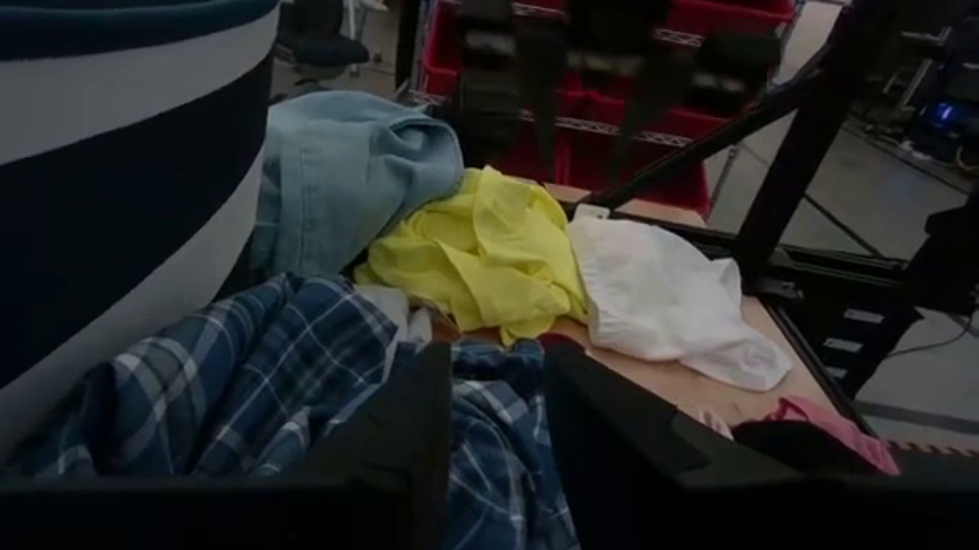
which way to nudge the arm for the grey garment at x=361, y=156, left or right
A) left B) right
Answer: A) left
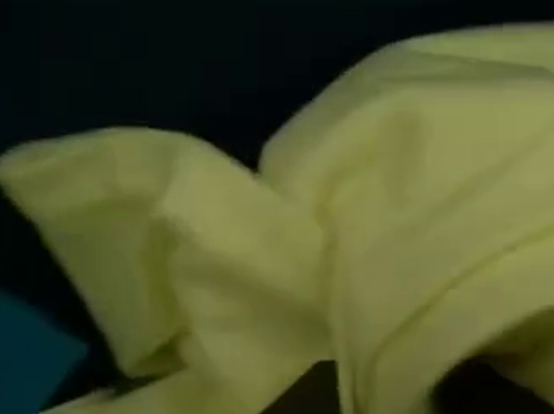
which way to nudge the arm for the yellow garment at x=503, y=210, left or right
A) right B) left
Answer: A) right
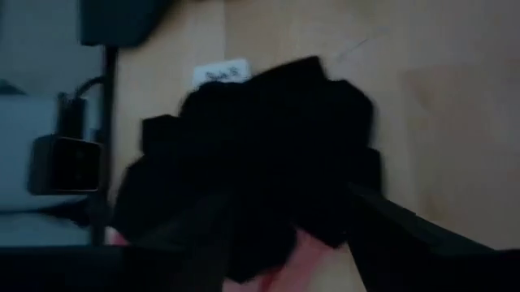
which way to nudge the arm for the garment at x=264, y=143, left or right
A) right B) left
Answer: B) left
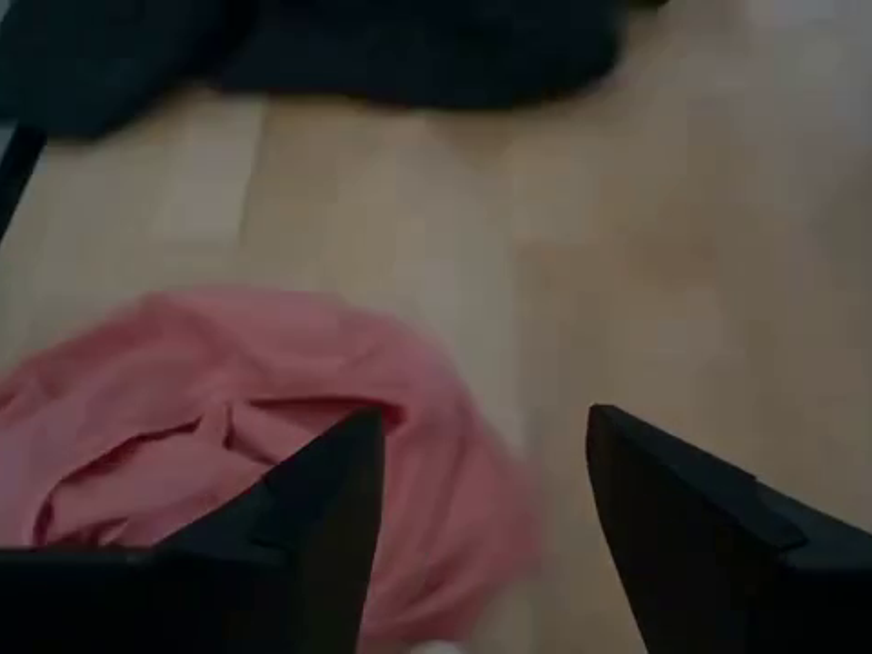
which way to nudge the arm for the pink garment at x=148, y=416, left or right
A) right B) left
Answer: B) left
